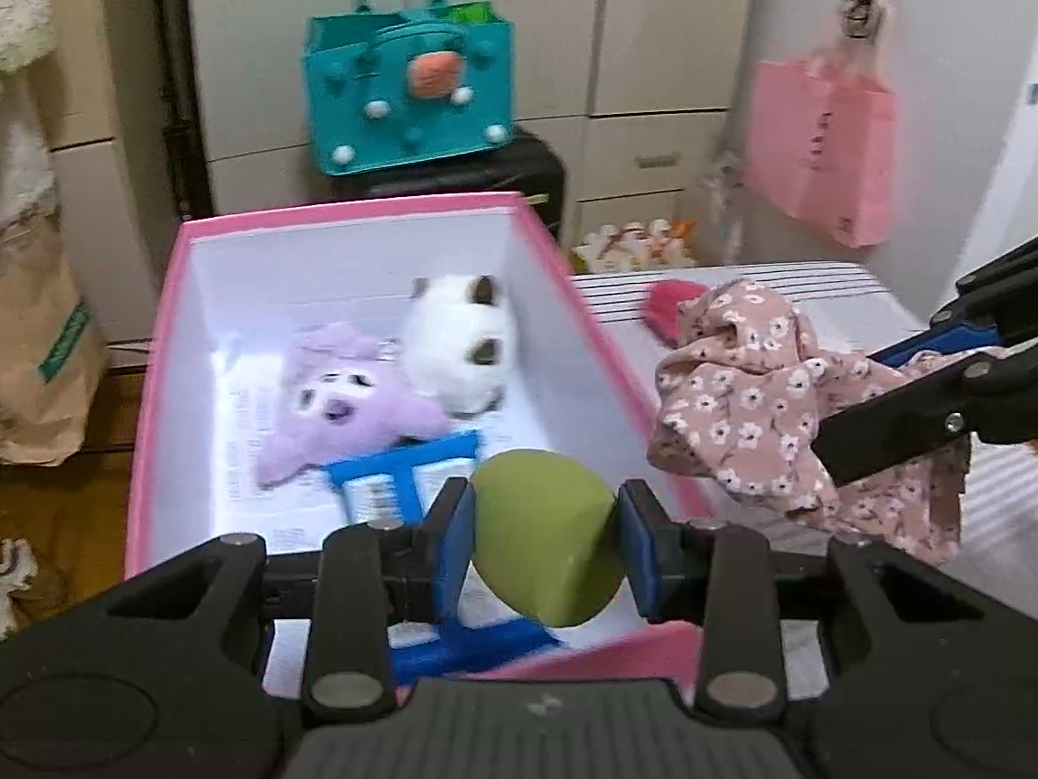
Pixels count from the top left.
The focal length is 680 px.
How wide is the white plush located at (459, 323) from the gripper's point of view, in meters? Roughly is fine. 0.07
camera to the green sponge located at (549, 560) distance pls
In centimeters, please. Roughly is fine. 14
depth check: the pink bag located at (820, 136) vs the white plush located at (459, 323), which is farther pink bag
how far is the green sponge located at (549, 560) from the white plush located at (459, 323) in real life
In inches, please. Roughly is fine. 10
